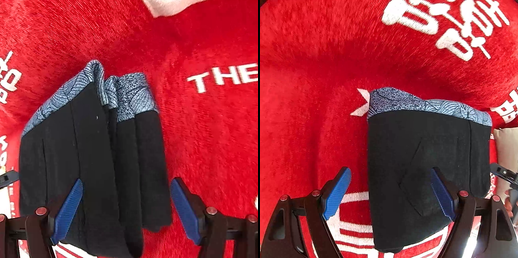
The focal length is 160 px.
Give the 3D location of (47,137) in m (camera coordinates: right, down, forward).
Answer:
(-0.110, 0.009, 0.188)

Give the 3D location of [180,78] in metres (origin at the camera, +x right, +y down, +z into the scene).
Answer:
(0.062, -0.062, 0.174)

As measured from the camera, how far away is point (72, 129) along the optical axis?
6.09 inches

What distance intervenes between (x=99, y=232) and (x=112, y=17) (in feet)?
0.684

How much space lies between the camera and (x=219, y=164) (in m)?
0.129

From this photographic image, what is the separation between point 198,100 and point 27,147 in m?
0.268

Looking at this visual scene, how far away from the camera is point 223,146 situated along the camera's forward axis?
131 mm

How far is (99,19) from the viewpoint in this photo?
13.4 cm

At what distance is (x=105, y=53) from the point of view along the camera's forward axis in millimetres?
184

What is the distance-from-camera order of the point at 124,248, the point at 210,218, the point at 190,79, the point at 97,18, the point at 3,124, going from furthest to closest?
the point at 3,124 → the point at 190,79 → the point at 97,18 → the point at 124,248 → the point at 210,218

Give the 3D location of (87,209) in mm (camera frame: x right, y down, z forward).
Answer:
(-38, 72, 123)

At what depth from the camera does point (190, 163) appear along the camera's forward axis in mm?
145

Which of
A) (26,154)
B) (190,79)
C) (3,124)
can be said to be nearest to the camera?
(190,79)

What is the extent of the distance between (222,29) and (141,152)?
17.6cm

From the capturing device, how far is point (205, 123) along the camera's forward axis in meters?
0.147

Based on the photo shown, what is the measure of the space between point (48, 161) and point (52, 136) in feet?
0.115

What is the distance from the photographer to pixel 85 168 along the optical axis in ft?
0.450

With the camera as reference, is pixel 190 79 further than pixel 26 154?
No

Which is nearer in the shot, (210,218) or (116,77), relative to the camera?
(210,218)

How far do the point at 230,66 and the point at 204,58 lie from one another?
1.36 inches

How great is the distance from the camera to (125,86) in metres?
0.164

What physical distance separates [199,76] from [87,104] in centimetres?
12.9

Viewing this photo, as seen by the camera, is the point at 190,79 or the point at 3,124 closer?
the point at 190,79
